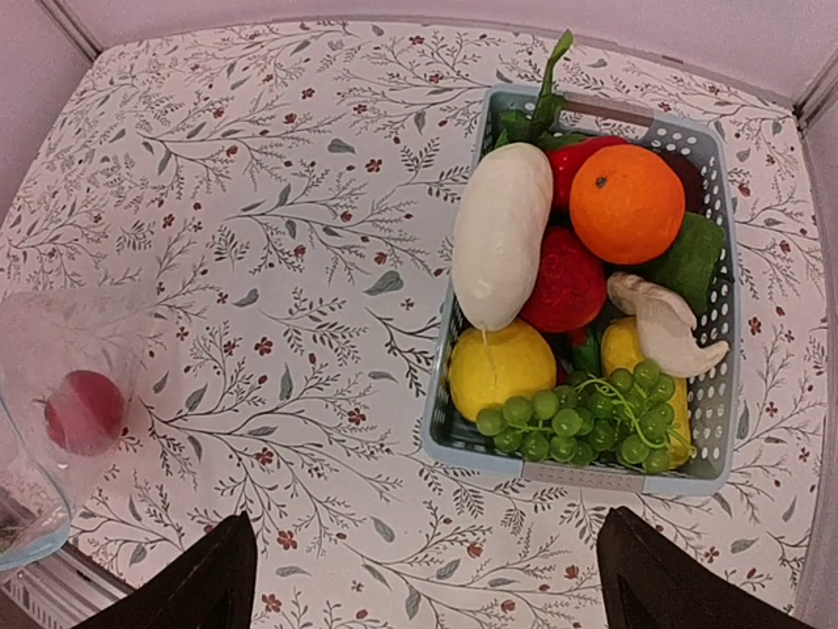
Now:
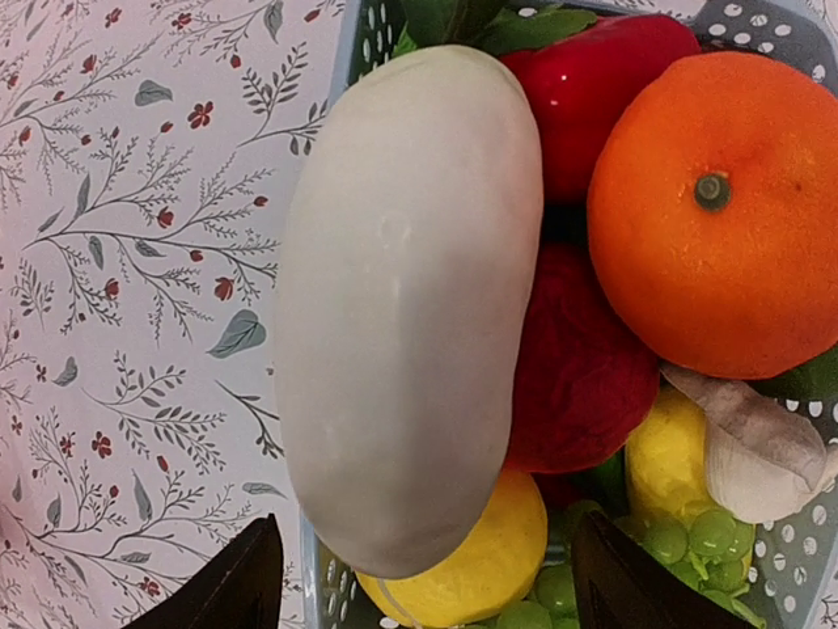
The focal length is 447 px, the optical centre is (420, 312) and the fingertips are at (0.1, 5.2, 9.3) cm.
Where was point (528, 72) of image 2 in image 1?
[552, 156]
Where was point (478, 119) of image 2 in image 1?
[532, 163]
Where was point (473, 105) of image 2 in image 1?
[531, 159]
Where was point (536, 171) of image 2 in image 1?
[549, 182]
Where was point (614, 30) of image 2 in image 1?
[590, 142]
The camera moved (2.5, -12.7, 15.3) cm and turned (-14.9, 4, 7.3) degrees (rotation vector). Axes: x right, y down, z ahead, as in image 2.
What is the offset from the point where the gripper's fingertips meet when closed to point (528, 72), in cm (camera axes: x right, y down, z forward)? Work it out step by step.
Same point in image 1: (552, 156)
Lens distortion: too large to triangulate
Depth by eye ≈ 10.4 cm
Right of the camera ≈ 2.8 cm
Down from the camera ≈ -6.3 cm
Offset = (right, down, depth) − fingertips = (2.8, -6.3, 10.4) − (0.1, 5.2, 9.3) = (2.7, -11.5, 1.1) cm
Would closing now pinch that exact spot? no
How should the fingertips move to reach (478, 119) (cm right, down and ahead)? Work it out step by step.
Same point in image 1: (532, 163)
Lens distortion: too large to triangulate
Depth by eye ≈ 7.8 cm
Right of the camera ≈ 1.1 cm
Down from the camera ≈ -3.6 cm
Offset = (right, down, depth) − fingertips = (1.1, -3.6, 7.8) − (0.1, 5.2, 9.3) = (1.0, -8.8, -1.5) cm
Would closing now pinch that exact spot? no
